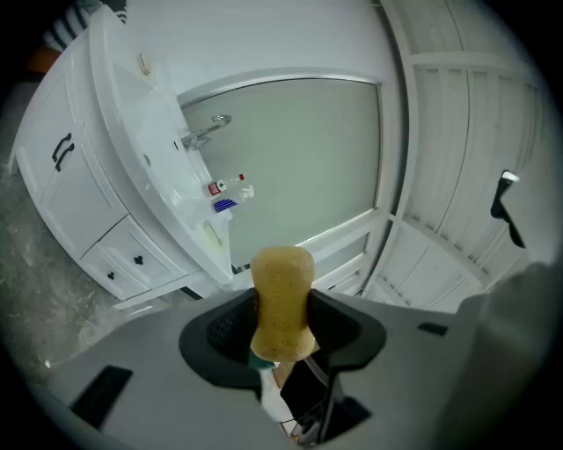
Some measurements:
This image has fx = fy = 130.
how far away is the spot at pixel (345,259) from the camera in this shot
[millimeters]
roughly 2409 mm
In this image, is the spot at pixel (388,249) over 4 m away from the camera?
nope
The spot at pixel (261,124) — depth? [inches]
roughly 31 in
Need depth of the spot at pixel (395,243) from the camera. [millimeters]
roughly 2112 mm
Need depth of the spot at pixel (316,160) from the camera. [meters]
roughly 1.09 m
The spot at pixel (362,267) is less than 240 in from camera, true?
yep
